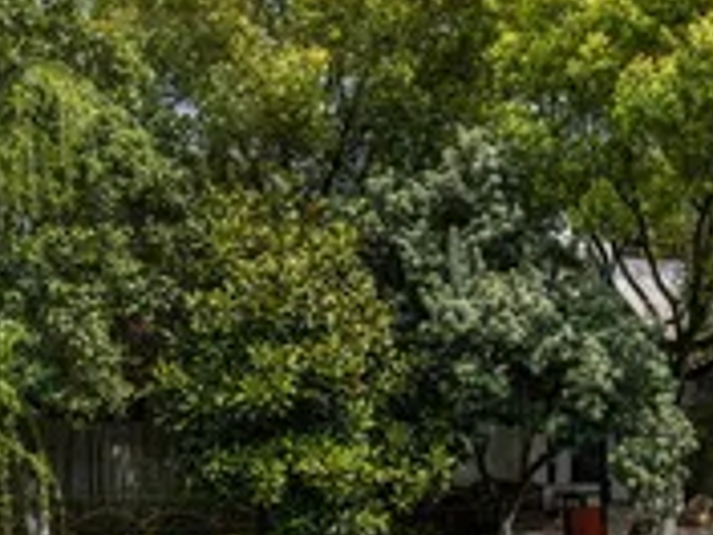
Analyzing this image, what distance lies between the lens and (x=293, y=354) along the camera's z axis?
38.4 feet

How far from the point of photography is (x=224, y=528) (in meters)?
14.5

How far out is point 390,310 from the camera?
12.9 meters

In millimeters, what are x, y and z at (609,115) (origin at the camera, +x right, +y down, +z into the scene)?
(2752, -1631, 13784)

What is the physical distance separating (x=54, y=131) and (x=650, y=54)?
6.12 metres

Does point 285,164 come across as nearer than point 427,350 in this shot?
No

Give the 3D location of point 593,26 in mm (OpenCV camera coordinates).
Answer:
(2552, -2557, 13716)

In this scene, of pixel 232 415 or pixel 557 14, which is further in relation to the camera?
pixel 557 14

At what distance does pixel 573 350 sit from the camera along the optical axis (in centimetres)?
1258

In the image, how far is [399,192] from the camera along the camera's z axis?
44.2 ft

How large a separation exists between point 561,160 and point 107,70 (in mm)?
4847

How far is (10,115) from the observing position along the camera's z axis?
12469 millimetres

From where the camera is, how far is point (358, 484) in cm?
1173

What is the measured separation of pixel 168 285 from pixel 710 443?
10.1 metres

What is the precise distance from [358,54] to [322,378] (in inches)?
184

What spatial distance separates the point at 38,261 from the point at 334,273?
8.85ft

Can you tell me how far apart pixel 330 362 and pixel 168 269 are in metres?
1.99

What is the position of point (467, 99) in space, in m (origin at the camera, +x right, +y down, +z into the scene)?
(1.36, -1.98, 15.38)

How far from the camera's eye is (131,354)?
12.8 metres

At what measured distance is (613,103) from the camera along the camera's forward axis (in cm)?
1353

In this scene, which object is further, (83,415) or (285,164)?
(285,164)
